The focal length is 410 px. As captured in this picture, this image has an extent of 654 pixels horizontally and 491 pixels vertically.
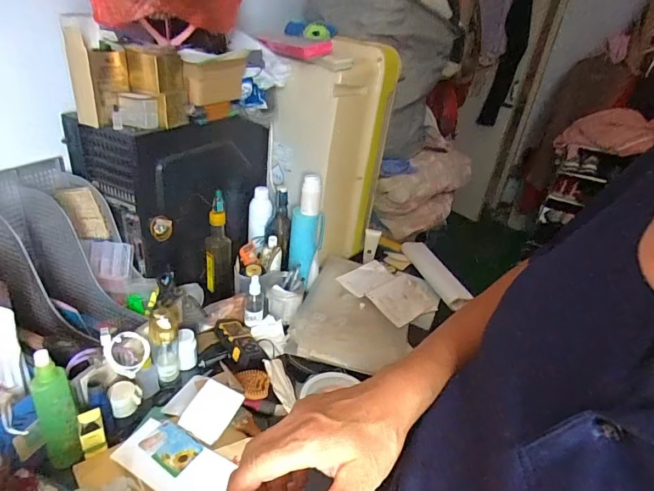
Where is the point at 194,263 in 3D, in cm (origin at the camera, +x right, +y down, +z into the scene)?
(-29.4, 4.1, 89.9)

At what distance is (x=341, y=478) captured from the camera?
0.978ft

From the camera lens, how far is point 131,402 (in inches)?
25.67

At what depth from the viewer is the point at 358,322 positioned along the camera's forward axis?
863 millimetres

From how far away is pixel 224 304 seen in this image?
0.868 m

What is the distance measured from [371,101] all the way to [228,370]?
2.210ft

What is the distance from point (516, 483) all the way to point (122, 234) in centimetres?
77.0

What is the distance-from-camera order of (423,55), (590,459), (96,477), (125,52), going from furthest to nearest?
1. (423,55)
2. (125,52)
3. (96,477)
4. (590,459)

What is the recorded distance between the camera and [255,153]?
39.00 inches

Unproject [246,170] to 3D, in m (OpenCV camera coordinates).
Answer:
(-0.198, -0.185, 0.999)

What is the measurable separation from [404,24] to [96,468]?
1.177m

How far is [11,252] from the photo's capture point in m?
0.683

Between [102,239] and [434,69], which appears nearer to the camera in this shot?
[102,239]

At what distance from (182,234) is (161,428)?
38.2 cm

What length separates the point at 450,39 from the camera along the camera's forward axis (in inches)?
51.78

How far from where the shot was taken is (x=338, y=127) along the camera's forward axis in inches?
37.02

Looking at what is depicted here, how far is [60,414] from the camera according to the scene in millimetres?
565

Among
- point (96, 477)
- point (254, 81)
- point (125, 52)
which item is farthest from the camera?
point (254, 81)

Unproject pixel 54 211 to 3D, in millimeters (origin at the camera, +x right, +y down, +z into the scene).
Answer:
(-504, -63, 748)

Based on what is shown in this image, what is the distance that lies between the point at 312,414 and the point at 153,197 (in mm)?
595

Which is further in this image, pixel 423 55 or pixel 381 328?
pixel 423 55

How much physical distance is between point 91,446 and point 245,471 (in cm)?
42.7

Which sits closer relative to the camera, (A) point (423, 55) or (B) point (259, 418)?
(B) point (259, 418)
